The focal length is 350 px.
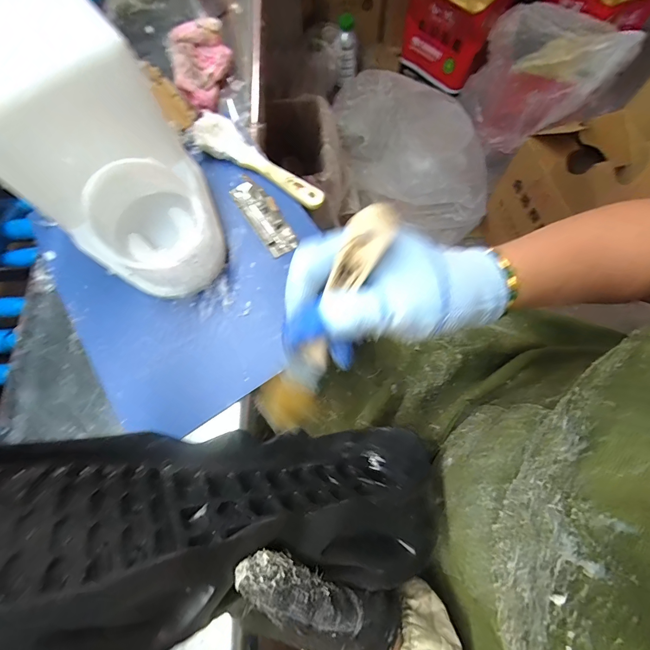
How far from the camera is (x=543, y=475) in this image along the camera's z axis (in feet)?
0.64

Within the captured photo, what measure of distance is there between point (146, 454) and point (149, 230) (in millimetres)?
221

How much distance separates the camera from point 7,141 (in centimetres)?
24.7

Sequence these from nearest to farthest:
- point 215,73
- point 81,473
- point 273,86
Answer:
point 81,473 < point 215,73 < point 273,86

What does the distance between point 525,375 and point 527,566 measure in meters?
0.21

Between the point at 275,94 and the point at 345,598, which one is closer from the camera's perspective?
the point at 345,598

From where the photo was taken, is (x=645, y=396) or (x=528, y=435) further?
(x=528, y=435)

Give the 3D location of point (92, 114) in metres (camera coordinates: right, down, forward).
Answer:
(-0.172, -0.155, 0.261)

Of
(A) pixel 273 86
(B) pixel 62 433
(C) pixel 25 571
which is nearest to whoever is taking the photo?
(C) pixel 25 571

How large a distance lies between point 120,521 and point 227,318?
20.2cm

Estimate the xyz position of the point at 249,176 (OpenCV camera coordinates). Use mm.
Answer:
(-85, -168, 399)

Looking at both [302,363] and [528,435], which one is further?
[528,435]

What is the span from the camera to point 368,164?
1.13m

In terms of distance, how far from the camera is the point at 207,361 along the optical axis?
33.9cm

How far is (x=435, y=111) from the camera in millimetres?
1023

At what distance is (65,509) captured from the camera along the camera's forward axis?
0.17 metres

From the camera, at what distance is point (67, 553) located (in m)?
0.15

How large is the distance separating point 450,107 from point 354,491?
3.730ft

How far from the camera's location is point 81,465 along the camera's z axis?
200mm

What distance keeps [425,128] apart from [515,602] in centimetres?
112.5

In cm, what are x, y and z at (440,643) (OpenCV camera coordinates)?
(7.2, 19.9, 22.1)

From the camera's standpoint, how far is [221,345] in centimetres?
34.3
